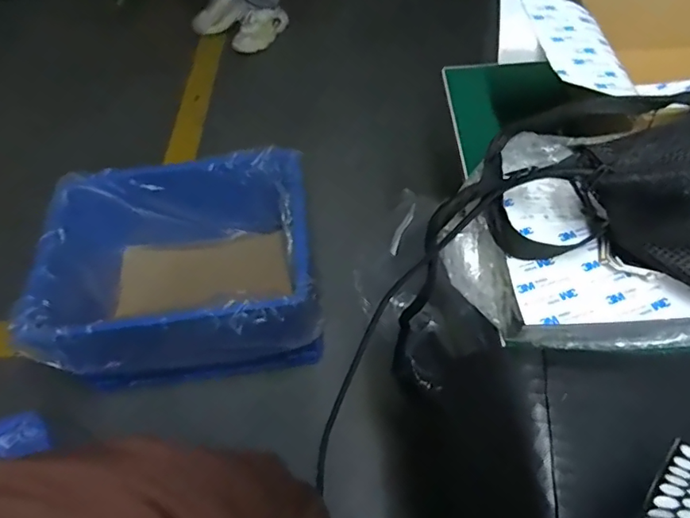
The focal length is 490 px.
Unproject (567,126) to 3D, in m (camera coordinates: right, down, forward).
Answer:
(0.179, -0.107, 0.385)

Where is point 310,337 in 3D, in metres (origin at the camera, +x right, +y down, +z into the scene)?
(-0.070, 0.163, 1.026)

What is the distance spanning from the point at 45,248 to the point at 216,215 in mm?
399

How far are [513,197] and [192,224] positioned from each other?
1.094 m

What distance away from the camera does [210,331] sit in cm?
94.3

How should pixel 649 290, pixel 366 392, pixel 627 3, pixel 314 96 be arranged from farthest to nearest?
pixel 314 96, pixel 366 392, pixel 627 3, pixel 649 290

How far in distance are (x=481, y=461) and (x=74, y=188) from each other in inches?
41.89

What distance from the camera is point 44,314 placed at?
97.5 cm

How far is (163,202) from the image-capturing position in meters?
1.270

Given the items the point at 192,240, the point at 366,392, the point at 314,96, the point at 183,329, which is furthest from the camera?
the point at 314,96

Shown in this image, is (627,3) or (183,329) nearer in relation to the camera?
(627,3)

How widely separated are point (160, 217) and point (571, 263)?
1149 mm

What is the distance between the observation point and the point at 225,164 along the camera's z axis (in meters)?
1.231

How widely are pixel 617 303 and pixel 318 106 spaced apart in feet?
6.437

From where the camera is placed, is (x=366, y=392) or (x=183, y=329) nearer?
(x=183, y=329)

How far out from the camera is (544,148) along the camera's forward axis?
0.374 meters

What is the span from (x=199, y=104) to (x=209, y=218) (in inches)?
32.10

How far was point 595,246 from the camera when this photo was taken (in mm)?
338

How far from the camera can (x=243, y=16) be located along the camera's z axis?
2.012 m

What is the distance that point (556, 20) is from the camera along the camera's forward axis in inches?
15.00

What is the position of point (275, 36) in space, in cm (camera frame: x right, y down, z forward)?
(-28.5, -91.4, 203.3)

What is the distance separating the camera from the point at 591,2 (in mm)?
475

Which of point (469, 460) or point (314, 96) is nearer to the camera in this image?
point (469, 460)
